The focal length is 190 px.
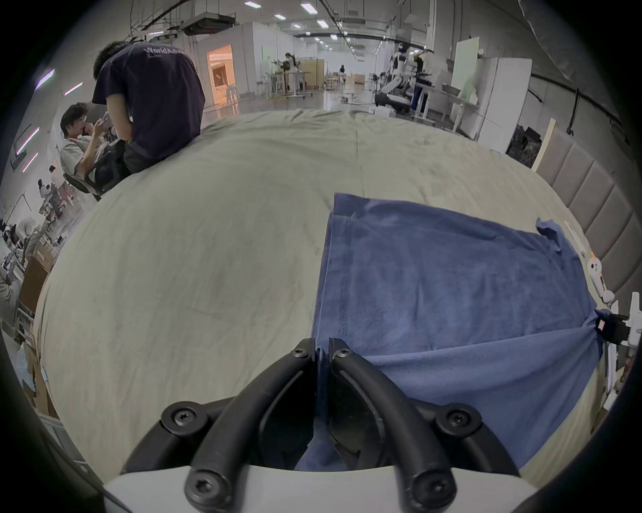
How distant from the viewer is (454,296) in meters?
0.147

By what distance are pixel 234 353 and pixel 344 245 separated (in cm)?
13.7

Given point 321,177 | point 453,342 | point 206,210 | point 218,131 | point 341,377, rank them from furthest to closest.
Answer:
point 218,131 → point 321,177 → point 206,210 → point 453,342 → point 341,377

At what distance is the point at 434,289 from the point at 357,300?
0.074 metres

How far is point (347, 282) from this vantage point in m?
0.160

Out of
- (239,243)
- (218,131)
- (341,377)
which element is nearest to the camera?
(341,377)

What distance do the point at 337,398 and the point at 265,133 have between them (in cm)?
55.3

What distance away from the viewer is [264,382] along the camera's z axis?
6.4cm

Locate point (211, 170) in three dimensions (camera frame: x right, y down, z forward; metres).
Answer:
(-0.213, -0.170, 0.307)

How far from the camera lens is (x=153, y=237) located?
20.0cm

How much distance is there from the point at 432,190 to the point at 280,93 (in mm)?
6081

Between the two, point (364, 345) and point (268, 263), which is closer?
point (364, 345)

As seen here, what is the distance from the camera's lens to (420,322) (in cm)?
13.3

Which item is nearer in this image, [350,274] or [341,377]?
[341,377]

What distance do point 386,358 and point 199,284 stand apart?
0.175m

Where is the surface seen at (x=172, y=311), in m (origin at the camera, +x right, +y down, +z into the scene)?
(-0.143, 0.051, 0.141)

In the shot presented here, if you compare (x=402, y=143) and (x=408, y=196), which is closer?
(x=408, y=196)

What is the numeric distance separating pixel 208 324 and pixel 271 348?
2.37 inches

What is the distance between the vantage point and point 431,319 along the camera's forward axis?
134 millimetres

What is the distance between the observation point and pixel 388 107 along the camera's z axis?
8.788 ft

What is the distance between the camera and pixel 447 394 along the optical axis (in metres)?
0.093

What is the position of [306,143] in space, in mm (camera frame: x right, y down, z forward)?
(-32, -242, 358)

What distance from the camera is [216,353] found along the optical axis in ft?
0.404
